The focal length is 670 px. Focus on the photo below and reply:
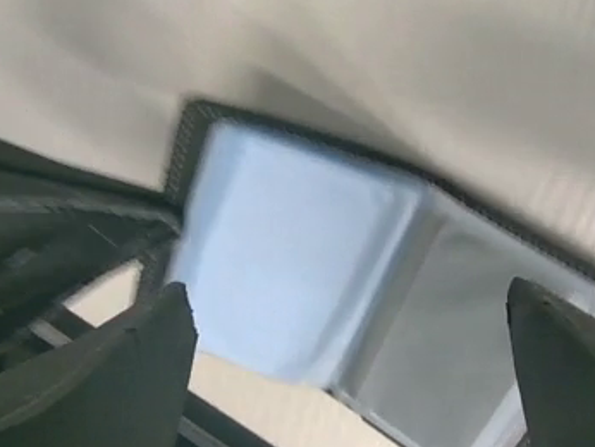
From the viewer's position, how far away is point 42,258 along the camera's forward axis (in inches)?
8.42

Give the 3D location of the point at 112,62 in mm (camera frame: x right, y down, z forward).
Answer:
(-74, -65, 275)

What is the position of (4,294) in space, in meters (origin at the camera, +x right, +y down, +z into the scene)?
(-0.088, 0.021, 0.211)

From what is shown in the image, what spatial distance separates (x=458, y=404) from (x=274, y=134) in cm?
11.8

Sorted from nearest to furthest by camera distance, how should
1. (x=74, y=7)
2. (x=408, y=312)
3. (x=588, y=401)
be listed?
(x=588, y=401) → (x=408, y=312) → (x=74, y=7)

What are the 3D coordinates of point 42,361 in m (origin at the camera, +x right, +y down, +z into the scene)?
(-0.037, 0.020, 0.101)

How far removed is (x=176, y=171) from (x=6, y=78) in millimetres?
122

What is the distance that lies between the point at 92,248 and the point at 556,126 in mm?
152

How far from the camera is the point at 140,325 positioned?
0.117 meters

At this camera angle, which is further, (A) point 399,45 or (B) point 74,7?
(B) point 74,7

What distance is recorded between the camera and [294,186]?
22.3 centimetres

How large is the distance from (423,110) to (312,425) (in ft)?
0.466

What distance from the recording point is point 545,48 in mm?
198

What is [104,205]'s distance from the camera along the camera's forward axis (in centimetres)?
21.2

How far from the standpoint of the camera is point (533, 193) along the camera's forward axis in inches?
8.37

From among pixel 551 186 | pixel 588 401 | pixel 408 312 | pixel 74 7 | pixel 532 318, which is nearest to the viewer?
pixel 588 401

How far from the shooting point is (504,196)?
217 mm

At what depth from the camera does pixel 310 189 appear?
223 millimetres

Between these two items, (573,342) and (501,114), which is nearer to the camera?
(573,342)

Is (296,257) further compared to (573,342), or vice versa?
(296,257)

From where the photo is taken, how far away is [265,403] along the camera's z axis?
293mm

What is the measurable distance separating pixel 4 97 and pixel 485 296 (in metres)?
0.227

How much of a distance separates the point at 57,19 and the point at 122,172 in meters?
0.067
